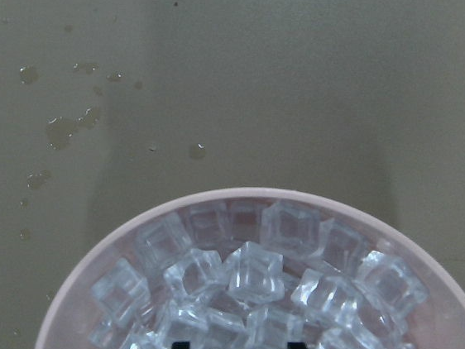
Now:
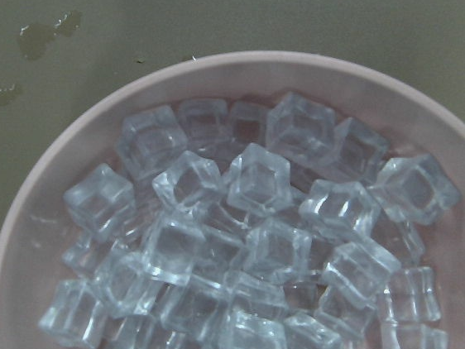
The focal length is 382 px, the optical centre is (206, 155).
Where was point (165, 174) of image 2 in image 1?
[174, 267]
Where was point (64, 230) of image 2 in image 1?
[89, 315]
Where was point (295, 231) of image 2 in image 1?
[289, 315]
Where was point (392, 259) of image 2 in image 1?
[375, 341]
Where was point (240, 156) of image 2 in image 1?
[239, 249]
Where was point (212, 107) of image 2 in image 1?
[213, 207]
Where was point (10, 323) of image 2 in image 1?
out of view
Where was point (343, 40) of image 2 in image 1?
[333, 128]
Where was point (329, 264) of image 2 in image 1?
[320, 344]
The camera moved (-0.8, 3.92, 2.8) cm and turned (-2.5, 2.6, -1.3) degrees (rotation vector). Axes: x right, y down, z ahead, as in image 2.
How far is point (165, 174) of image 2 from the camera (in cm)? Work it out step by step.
Same point in image 1: (174, 267)
Lens distortion: small
Without the rotation = (174, 267) rotated by (2.5, -2.6, 1.3) degrees = (155, 249)
Shift in y = 249 - 174 = 75 px
Pixels from centre = 249 - 155 = 94 px
Depth = (focal length * move down - pixels from centre * move ahead) / shift = (382 * 3.92 - 94 * 2.8) / 75 = (1497.44 - 263.2) / 75 = 1234.24 / 75 = 16.5 cm
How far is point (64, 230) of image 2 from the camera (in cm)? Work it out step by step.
Same point in image 1: (89, 315)
Lens distortion: small
Without the rotation = (89, 315) rotated by (2.5, -2.6, 1.3) degrees = (69, 295)
Shift in y = 295 - 230 = 65 px
Pixels from centre = 295 - 155 = 140 px
Depth = (focal length * move down - pixels from centre * move ahead) / shift = (382 * 3.92 - 140 * 2.8) / 65 = (1497.44 - 392) / 65 = 1105.44 / 65 = 17.0 cm
